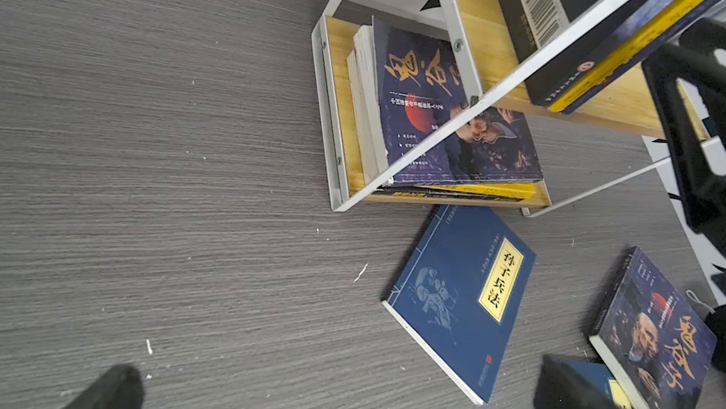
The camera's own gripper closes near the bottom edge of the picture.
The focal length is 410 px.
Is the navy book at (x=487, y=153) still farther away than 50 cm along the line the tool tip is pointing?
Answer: nope
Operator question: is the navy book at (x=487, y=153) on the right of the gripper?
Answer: yep
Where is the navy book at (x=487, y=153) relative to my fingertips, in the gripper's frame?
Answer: right by 15.9 cm, down by 10.1 cm and forward by 31.8 cm
